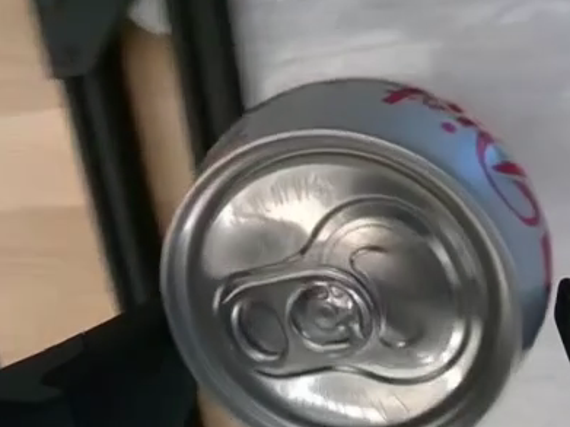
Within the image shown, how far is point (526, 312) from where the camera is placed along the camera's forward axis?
76 mm

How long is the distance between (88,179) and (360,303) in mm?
172

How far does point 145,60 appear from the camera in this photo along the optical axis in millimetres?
202

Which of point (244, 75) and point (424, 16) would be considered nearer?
point (424, 16)

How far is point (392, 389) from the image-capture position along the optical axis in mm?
82

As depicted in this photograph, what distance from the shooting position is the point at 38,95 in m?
0.221

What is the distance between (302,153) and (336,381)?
4.1 cm

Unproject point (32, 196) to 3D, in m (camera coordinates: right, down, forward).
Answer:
(-0.123, -0.008, 0.243)

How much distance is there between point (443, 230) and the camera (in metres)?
0.074

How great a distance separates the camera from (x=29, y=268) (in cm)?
26.5

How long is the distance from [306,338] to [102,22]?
158 mm

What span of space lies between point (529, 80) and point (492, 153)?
9.3 centimetres

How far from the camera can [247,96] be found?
0.195 m

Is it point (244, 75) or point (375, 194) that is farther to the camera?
point (244, 75)

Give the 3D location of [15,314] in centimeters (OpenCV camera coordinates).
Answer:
(-15.4, 5.8, 28.5)

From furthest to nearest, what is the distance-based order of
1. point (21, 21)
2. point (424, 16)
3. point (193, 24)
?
point (21, 21) → point (193, 24) → point (424, 16)

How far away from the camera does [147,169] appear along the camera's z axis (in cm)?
21.7

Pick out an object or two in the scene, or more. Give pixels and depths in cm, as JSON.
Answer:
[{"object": "silver can", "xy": [353, 274], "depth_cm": 7.9}]
